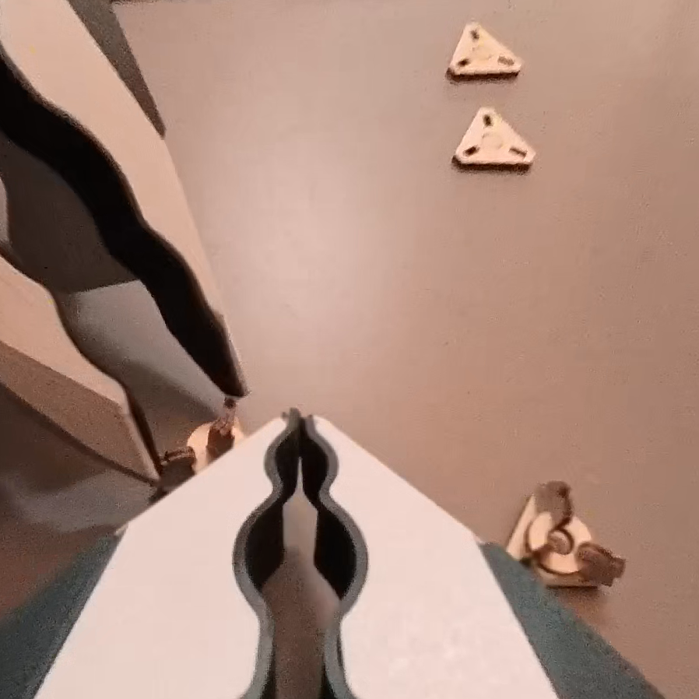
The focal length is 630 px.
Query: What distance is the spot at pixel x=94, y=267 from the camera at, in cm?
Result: 17.3cm
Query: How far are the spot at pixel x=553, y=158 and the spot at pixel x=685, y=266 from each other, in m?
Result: 0.062m
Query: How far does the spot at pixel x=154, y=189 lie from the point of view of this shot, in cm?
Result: 15.5cm
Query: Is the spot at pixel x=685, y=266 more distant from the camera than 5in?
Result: yes
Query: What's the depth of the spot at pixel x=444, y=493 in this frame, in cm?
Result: 17.8cm
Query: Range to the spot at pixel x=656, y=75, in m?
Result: 0.292m
